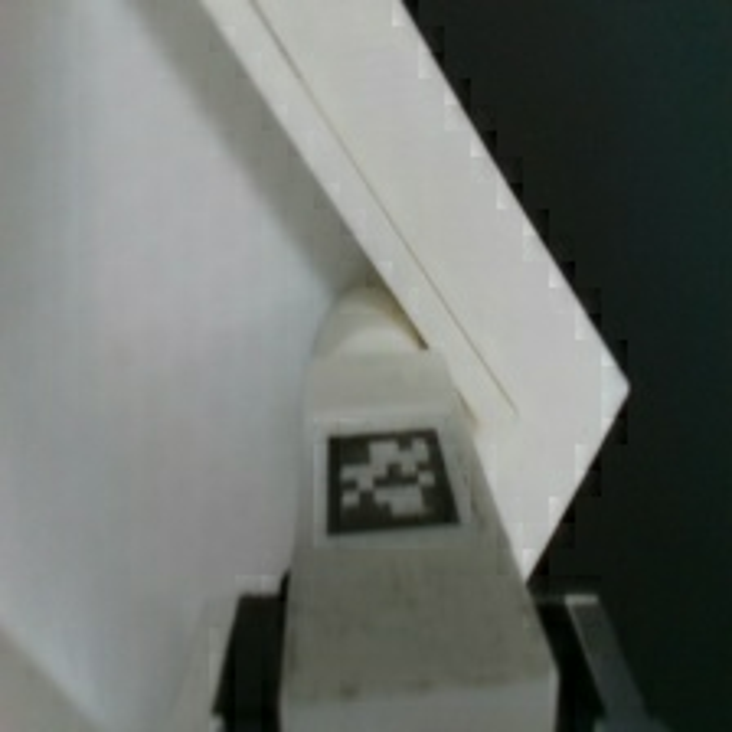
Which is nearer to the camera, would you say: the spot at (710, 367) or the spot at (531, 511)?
The spot at (531, 511).

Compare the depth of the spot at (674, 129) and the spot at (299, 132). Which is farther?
The spot at (674, 129).

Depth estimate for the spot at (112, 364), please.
0.148 m.

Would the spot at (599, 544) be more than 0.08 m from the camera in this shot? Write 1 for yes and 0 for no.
1

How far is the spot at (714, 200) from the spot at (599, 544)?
0.068 m.

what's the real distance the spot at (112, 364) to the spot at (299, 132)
0.073 m.

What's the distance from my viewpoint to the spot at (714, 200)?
0.152 m.

